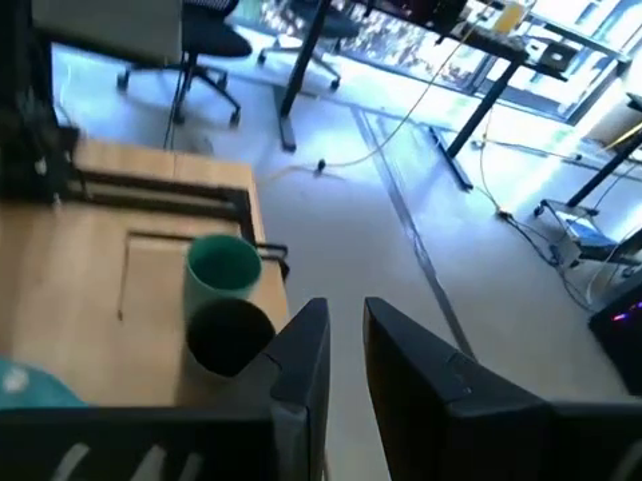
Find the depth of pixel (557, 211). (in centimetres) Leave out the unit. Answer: 356
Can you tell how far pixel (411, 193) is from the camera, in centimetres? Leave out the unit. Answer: 308
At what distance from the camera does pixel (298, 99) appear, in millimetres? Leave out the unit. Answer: 3347
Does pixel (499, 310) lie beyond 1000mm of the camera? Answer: Yep
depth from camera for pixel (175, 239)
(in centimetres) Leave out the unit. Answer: 77
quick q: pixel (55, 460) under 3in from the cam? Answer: Yep
